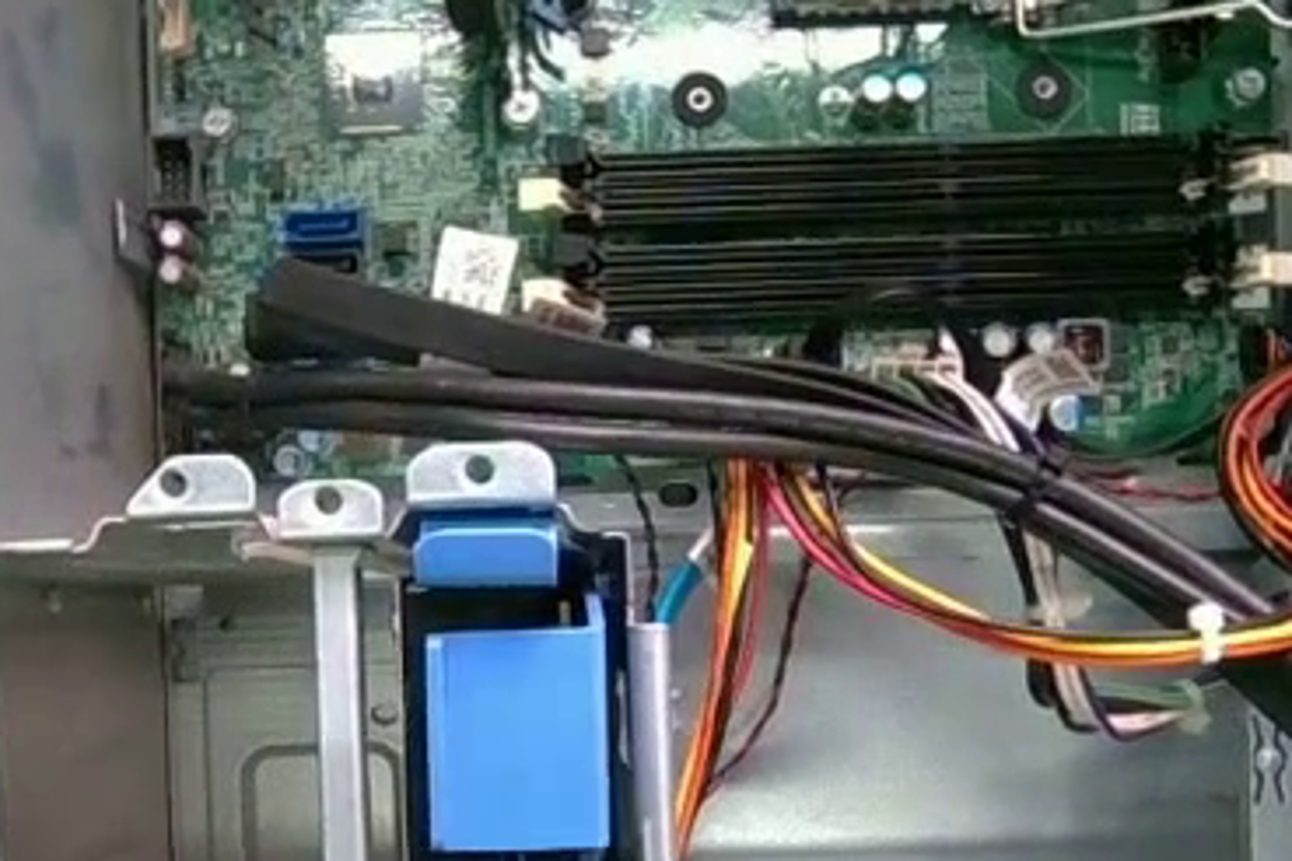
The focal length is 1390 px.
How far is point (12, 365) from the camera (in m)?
0.231
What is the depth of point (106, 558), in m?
0.192
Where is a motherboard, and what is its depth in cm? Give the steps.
Position in the image: (624, 61)
Edges: (153, 33), (1265, 137)
Apparent size = √((1265 - 153)² + (137 - 33)²) = 1117 px
Actual size ≈ 23.8 cm
Distance from the camera = focal length × actual size / apparent size = 1390 × 23.8 / 1117 = 29.6 cm
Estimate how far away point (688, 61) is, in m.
0.300
